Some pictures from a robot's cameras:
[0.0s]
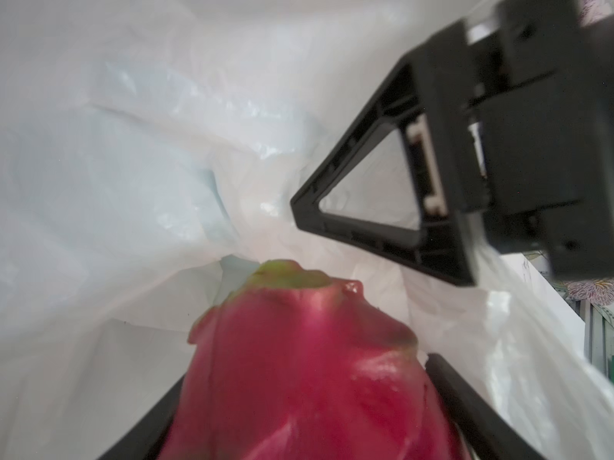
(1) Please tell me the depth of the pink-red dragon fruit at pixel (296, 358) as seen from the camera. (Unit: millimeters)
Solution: 62
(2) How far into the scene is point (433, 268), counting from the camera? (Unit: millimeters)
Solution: 83
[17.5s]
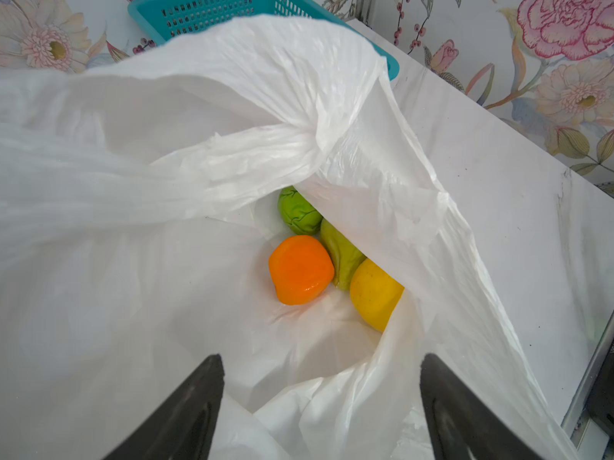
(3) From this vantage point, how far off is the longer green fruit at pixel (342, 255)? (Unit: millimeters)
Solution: 294
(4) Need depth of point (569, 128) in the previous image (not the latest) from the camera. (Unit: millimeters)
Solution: 56
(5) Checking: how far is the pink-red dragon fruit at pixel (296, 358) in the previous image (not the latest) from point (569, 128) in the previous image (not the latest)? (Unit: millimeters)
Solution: 81
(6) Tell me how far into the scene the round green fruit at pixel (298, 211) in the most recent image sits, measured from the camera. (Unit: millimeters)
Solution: 307
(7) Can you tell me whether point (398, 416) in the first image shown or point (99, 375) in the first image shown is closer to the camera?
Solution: point (398, 416) in the first image shown
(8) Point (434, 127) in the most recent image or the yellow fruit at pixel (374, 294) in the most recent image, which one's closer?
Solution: yellow fruit at pixel (374, 294) in the most recent image
